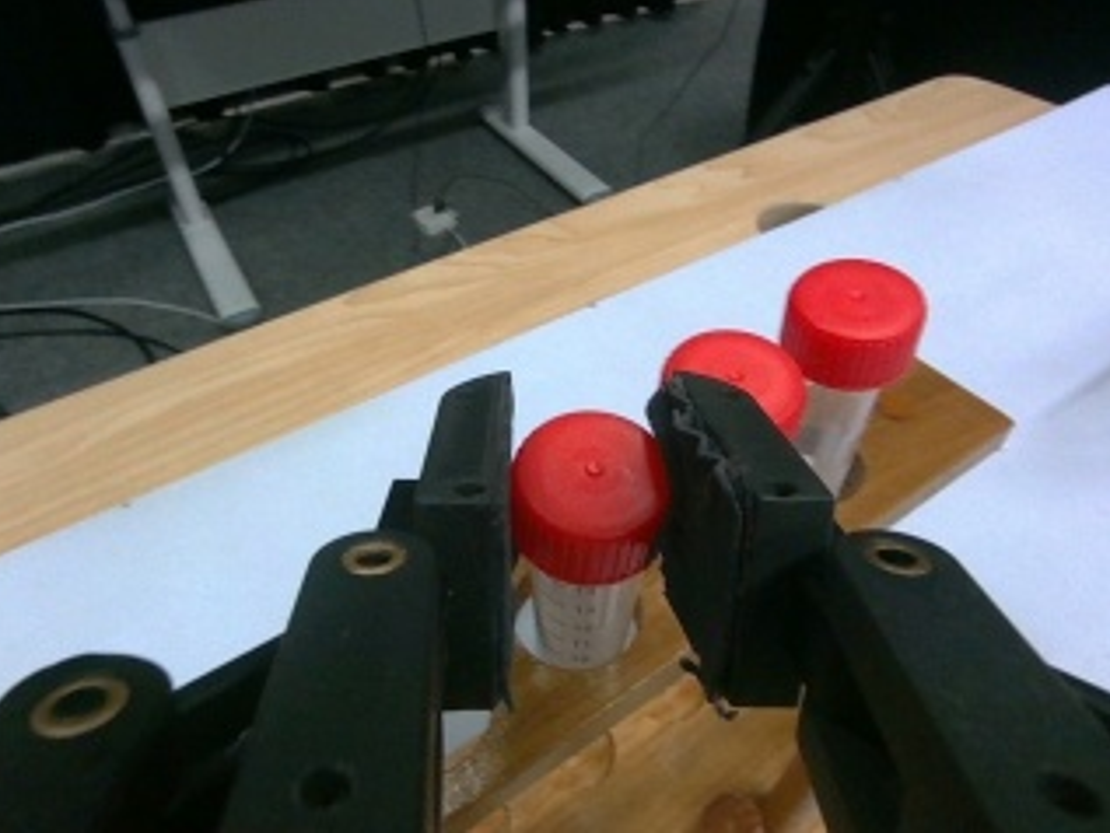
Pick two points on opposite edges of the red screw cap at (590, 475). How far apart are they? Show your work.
Physical size ~ 2.0 cm
Edge pixels: (590, 414), (590, 582)
Size in the image = 582 - 414 = 168 px
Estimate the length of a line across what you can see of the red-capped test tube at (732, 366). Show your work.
Physical size ~ 1.6 cm
Edge pixels: (683, 343), (803, 400)
Size in the image = sqrt((803 - 683)**2 + (400 - 343)**2) = 133 px
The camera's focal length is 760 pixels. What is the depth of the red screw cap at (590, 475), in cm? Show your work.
Depth = focal length * physical size / size in the image = 760 * 2.0 / 168 = 9.0 cm
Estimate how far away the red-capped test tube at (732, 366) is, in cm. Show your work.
Depth = focal length * physical size / size in the image = 760 * 1.6 / 133 = 9.1 cm
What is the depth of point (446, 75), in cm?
206.3
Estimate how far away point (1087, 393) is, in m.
0.287
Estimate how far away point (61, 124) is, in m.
1.728
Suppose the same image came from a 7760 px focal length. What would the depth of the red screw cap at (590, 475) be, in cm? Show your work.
Depth = focal length * physical size / size in the image = 7760 * 2.0 / 168 = 92.4 cm
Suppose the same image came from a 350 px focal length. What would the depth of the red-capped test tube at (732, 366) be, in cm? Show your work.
Depth = focal length * physical size / size in the image = 350 * 1.6 / 133 = 4.2 cm
